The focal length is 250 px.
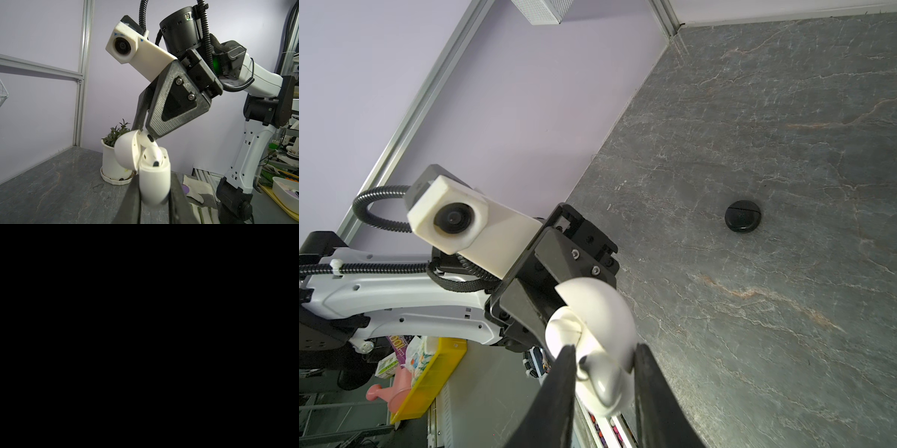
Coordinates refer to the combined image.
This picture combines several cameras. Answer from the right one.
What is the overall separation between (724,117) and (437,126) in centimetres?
60.0

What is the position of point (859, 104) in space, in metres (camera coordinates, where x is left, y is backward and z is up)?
(-0.367, -0.339, 0.156)

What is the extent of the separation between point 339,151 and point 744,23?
2.839 ft

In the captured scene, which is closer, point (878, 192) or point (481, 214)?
point (481, 214)

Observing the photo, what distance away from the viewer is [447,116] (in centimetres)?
55.2

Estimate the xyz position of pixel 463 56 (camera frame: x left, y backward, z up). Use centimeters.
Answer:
(28.0, -51.9, 32.6)

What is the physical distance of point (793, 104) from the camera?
0.399 m

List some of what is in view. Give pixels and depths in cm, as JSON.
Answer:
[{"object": "black case", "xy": [742, 216], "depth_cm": 37.3}]

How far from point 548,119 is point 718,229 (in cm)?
48.4

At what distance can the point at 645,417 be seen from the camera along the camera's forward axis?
0.227ft

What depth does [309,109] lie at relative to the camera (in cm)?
45.8

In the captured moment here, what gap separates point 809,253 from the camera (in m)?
0.323

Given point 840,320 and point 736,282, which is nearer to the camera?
point 840,320

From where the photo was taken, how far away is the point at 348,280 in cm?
27.9

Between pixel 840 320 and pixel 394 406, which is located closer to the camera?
pixel 840 320

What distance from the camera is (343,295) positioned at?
274 mm

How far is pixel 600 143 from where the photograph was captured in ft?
2.470

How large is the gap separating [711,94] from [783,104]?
146mm
